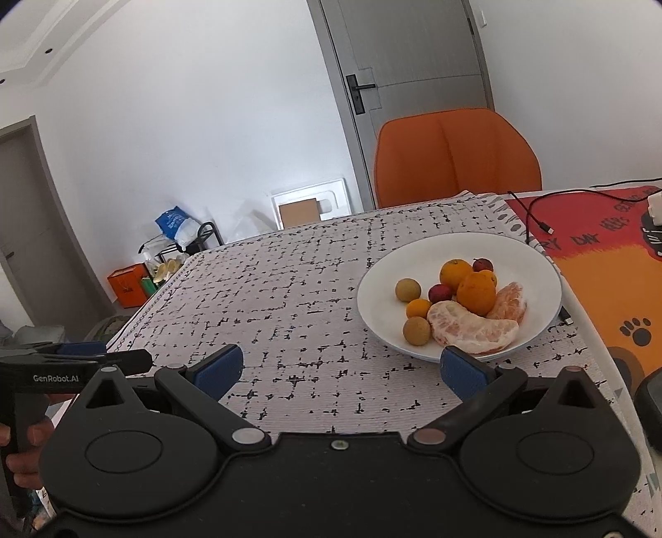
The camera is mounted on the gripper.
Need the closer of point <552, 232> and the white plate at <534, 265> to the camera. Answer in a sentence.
Looking at point <552, 232> and the white plate at <534, 265>, the camera sits closer to the white plate at <534, 265>.

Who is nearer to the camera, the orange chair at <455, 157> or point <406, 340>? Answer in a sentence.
Of the two, the orange chair at <455, 157> and point <406, 340>, the one nearest the camera is point <406, 340>.

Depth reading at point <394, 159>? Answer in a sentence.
In this image, the depth of point <394, 159> is roughly 753 mm.

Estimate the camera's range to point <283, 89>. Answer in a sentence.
Seen from the camera, point <283, 89> lies at a depth of 1534 mm.

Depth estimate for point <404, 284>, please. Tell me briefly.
The camera is separated from point <404, 284> by 327 mm.

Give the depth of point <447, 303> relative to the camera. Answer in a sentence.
In this image, the depth of point <447, 303> is roughly 282 mm.

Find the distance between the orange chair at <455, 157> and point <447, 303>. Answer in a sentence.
The real-world distance between the orange chair at <455, 157> and point <447, 303> is approximately 655 mm.

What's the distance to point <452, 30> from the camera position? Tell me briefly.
The camera is separated from point <452, 30> by 1236 mm.

